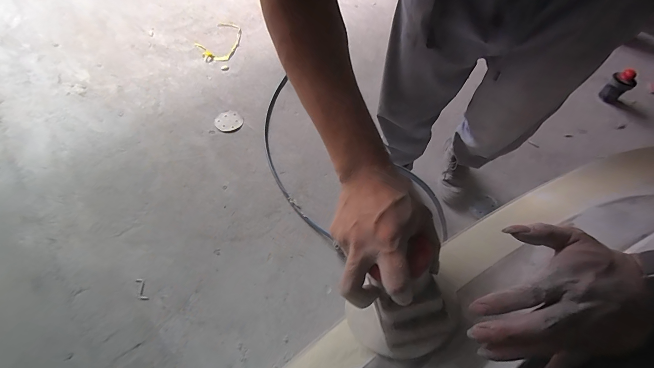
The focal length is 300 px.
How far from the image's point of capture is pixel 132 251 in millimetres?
994

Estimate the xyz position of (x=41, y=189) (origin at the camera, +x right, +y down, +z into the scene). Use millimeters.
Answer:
(-980, 21, 1059)

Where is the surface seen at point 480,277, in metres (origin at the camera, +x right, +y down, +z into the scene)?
(0.170, 0.104, 0.334)

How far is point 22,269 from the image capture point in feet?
2.99

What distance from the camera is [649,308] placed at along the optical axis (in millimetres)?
241

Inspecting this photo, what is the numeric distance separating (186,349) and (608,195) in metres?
1.00

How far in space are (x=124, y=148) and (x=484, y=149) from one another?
1257 millimetres

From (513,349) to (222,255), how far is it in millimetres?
910

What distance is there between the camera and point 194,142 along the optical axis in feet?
4.01

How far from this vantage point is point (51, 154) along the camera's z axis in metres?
1.15

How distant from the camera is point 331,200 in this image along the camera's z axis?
3.602 ft

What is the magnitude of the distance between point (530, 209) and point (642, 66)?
4.631 feet

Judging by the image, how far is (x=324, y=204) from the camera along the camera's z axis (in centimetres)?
109.0

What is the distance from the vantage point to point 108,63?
1416 mm

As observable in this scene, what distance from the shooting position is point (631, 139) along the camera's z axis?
1.15 m

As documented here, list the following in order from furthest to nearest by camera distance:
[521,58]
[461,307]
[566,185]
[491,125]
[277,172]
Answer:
[277,172] > [491,125] > [521,58] > [566,185] > [461,307]

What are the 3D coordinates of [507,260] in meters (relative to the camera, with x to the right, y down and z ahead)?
(0.205, 0.088, 0.342)

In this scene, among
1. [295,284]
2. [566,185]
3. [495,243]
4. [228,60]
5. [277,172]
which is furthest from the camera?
[228,60]

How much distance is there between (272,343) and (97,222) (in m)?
0.72

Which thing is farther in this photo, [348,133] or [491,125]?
[491,125]

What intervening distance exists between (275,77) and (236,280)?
2.928 ft

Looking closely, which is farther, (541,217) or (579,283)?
(541,217)

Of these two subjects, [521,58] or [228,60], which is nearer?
[521,58]
